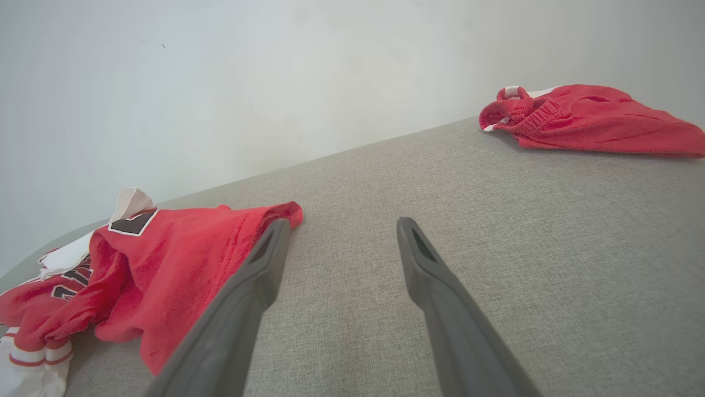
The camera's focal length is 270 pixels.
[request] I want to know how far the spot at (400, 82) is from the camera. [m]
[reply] 0.55
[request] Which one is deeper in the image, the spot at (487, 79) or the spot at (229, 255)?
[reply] spot at (487, 79)
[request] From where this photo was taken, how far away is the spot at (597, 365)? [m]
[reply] 0.13
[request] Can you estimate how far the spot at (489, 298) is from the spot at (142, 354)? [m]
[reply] 0.23
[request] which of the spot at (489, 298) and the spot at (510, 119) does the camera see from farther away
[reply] spot at (510, 119)
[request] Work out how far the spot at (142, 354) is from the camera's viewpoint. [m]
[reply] 0.17
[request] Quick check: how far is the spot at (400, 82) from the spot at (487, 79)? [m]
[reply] 0.18
